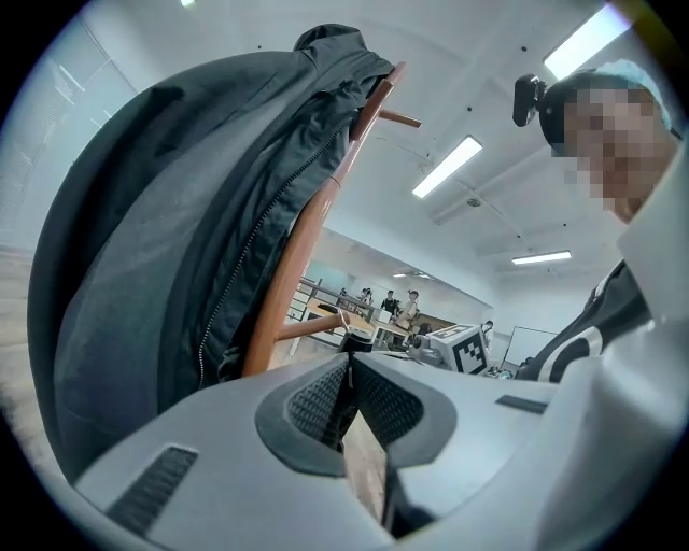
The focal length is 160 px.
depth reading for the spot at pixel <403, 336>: 3.28 m
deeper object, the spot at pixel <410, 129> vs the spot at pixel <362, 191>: the spot at pixel <362, 191>
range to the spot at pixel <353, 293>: 4.28 m
